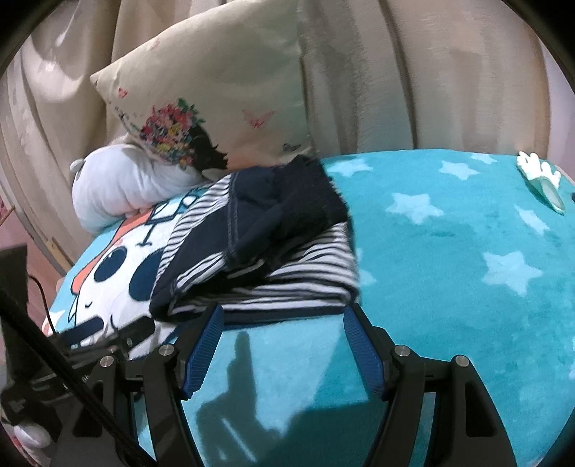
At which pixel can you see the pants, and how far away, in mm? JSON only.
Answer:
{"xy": [259, 248], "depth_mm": 137}

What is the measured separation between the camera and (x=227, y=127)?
26.4 centimetres

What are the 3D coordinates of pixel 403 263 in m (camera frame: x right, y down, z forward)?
(0.090, 0.013, 0.149)

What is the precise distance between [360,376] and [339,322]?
39mm

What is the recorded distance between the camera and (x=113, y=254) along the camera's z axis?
328 millimetres

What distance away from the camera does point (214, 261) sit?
131 mm

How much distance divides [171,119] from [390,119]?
1.048 ft

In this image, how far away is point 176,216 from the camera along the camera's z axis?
1.075 ft

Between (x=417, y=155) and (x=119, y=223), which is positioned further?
(x=119, y=223)

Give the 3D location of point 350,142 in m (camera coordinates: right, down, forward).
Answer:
(0.109, -0.172, 0.323)

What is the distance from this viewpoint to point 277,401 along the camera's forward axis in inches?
4.10

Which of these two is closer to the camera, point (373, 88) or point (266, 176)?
point (266, 176)

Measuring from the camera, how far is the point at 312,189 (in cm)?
16.9

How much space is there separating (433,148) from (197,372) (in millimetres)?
406

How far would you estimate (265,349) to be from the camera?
13.1 cm

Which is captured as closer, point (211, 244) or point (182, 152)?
point (211, 244)

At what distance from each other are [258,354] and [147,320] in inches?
3.94

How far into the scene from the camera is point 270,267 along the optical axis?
14.6 centimetres

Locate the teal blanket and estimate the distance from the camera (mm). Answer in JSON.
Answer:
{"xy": [449, 287], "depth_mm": 120}
